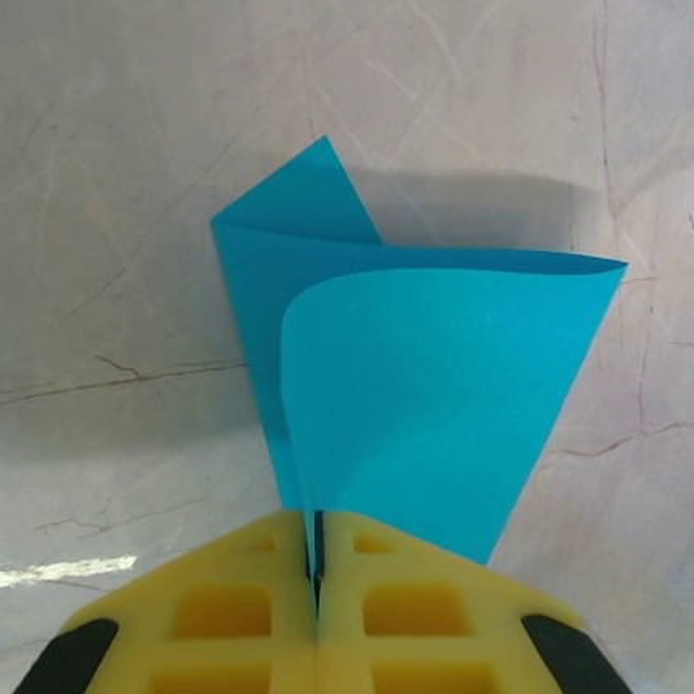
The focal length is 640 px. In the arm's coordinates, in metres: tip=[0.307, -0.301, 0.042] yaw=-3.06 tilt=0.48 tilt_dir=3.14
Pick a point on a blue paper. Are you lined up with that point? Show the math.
Blue paper: at (412, 372)
Going straight down, the gripper lands at: (253, 451)
Error right in the image ≈ 0.031 m
Error up in the image ≈ 0.009 m
Image right, in the arm's axes = (cos(yaw), sin(yaw)) = (cos(-3.06), sin(-3.06)) = (-0.997, -0.082)
Image up, in the arm's axes = (-sin(yaw), cos(yaw)) = (0.082, -0.997)
Move = error right × image right + error up × image up = 0.031 × (-0.997, -0.082) + 0.009 × (0.082, -0.997) = (-0.030, -0.012) m
Goal = tip + move = (0.307, -0.301) + (-0.030, -0.012) = (0.277, -0.313) m
Distance to move = √((-0.030)² + (-0.012)²) = 0.032 m
Lined up (within 0.02 m)? 0.032 ≥ 0.02, so no
